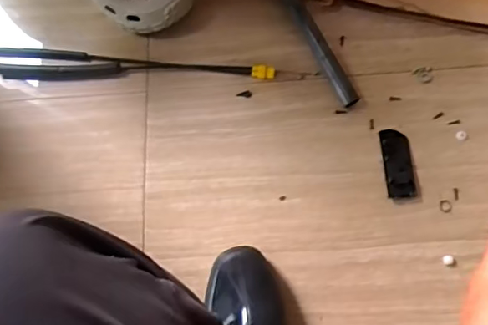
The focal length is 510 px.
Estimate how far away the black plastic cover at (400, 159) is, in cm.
70.5
